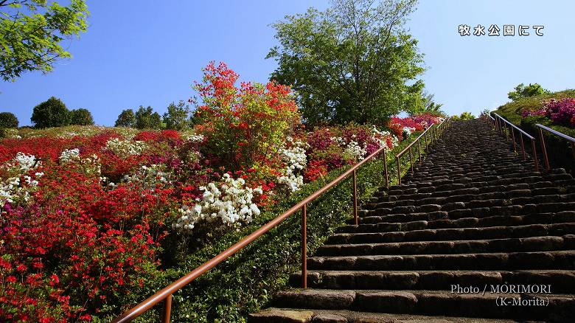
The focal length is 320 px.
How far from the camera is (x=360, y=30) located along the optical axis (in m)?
17.3

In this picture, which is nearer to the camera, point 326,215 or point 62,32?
point 326,215

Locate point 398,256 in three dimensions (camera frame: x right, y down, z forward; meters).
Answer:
(1.36, 1.17, 3.92)

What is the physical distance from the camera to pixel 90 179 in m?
7.64

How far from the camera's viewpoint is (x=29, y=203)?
19.3 ft

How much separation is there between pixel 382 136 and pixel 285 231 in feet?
34.4

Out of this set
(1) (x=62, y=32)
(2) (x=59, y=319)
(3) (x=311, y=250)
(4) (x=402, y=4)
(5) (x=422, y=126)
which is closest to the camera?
(2) (x=59, y=319)

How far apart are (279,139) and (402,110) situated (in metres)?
11.5

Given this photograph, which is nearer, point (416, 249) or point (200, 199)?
point (416, 249)

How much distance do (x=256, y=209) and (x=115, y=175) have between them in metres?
5.38

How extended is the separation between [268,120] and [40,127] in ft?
111

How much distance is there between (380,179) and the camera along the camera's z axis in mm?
8102

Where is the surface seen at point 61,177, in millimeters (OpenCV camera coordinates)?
(-5363, 376, 7566)

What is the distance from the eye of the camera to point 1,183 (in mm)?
6762

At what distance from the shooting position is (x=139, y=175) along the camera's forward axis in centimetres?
763

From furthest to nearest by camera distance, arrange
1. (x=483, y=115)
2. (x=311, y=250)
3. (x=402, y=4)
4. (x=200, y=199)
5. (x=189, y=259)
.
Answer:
(x=483, y=115), (x=402, y=4), (x=200, y=199), (x=311, y=250), (x=189, y=259)

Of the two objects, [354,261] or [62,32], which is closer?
[354,261]

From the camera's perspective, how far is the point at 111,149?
452 inches

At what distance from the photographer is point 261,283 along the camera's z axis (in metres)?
3.74

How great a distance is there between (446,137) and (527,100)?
13090mm

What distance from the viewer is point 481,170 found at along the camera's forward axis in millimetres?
7867

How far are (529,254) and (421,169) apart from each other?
6151 millimetres

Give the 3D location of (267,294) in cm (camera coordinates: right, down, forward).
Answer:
(-24, 154, 370)
